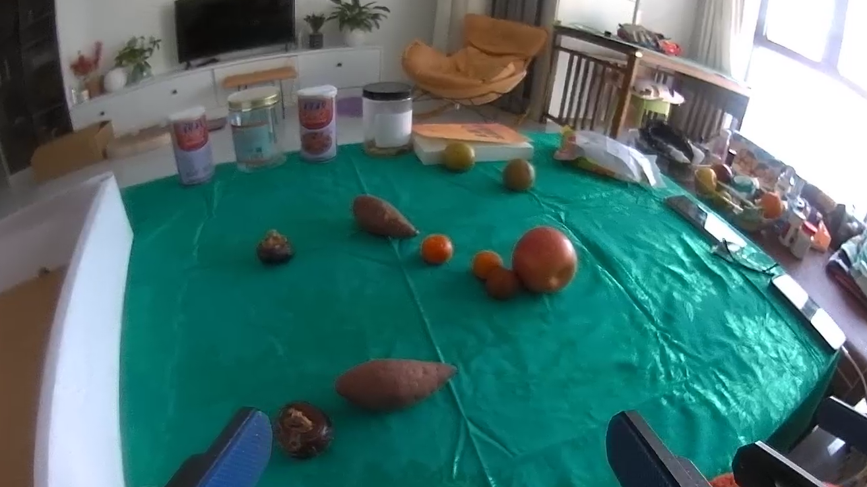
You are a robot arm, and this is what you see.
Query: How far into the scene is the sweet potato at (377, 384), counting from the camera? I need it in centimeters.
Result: 28.1 cm
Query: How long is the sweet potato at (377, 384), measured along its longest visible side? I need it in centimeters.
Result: 7.9 cm
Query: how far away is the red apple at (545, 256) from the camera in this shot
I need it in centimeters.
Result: 37.8 cm
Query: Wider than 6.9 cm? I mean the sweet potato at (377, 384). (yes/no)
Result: No
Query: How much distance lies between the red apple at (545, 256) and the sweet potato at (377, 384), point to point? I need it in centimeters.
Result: 20.2 cm
